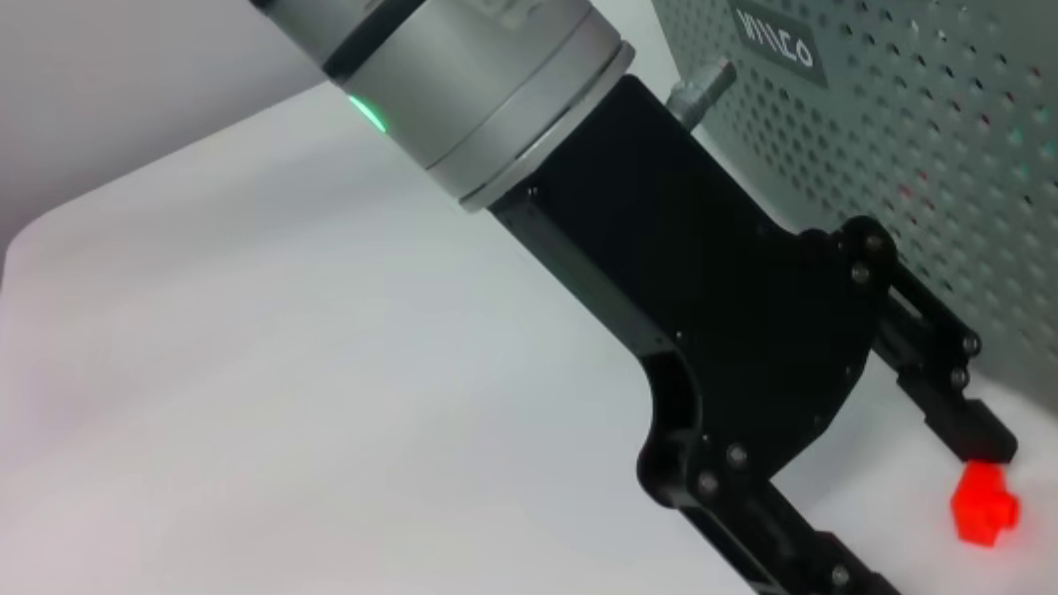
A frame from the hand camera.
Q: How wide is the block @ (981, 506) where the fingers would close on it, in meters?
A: Around 0.017 m across.
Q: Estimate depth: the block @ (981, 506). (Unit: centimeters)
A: Around 31.9 cm.
